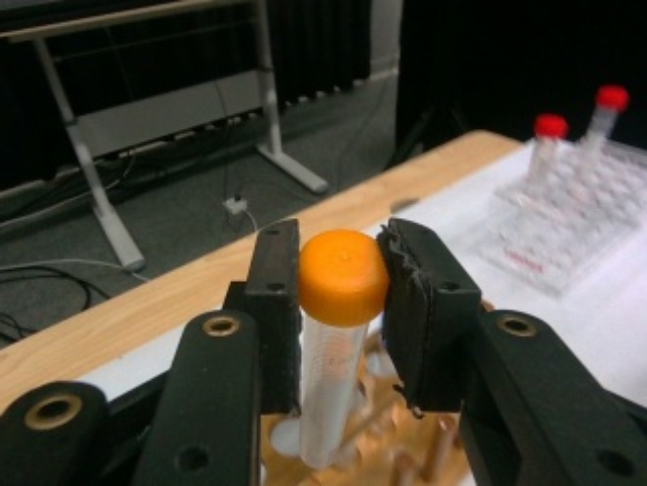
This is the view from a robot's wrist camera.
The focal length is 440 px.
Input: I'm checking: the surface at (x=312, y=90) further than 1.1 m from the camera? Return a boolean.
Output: True
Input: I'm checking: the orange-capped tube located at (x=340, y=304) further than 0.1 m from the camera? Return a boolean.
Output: False
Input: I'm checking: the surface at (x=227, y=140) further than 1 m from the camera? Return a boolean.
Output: True
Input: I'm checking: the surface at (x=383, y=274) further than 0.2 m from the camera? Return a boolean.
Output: False
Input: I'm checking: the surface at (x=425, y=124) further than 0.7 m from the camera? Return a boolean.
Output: True
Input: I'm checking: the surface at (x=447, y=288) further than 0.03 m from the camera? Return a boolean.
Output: True
